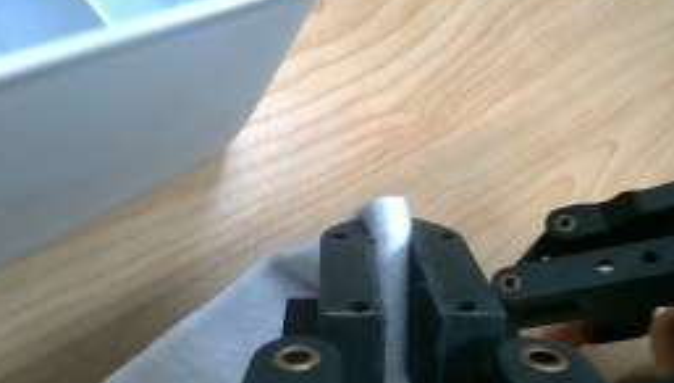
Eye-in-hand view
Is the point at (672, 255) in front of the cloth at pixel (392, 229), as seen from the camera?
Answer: No
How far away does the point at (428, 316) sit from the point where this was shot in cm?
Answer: Approx. 8.5 cm
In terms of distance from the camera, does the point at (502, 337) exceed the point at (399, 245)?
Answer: No
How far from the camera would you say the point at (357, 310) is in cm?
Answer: Approx. 8.2 cm
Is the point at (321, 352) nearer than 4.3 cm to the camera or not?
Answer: No
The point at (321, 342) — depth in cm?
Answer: Approx. 7.3 cm
